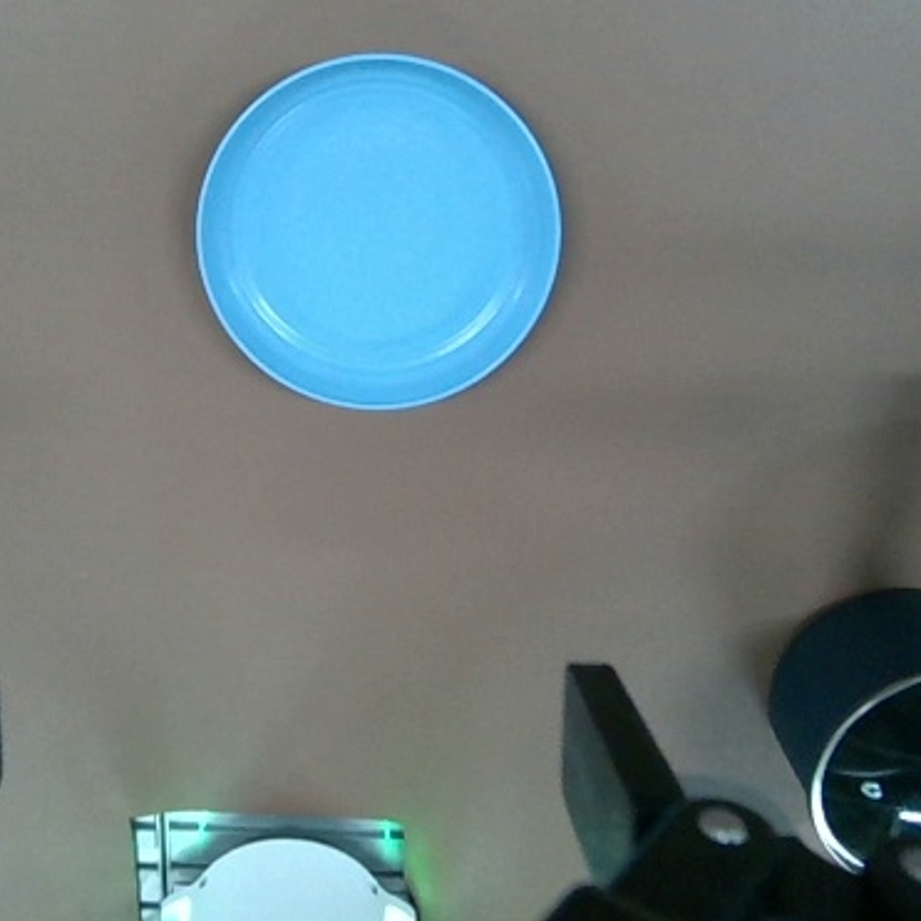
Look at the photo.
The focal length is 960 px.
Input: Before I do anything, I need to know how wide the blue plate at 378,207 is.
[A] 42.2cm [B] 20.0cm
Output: B
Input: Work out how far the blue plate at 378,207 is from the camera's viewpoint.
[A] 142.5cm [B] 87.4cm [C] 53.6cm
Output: C
